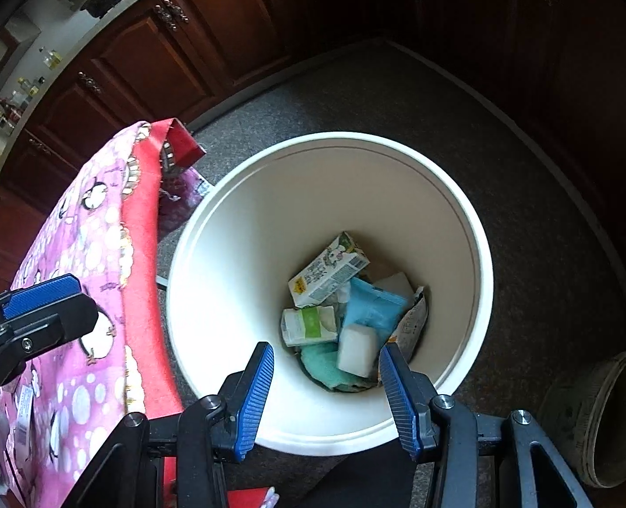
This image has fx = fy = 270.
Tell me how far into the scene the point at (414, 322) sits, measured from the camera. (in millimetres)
It's about 316 mm away.

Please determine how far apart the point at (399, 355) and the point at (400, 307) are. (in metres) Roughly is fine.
It's about 0.25 m.

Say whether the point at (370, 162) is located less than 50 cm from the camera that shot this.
yes

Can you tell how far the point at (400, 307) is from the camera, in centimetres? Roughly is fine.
I'd estimate 33 cm.

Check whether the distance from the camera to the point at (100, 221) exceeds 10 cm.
yes

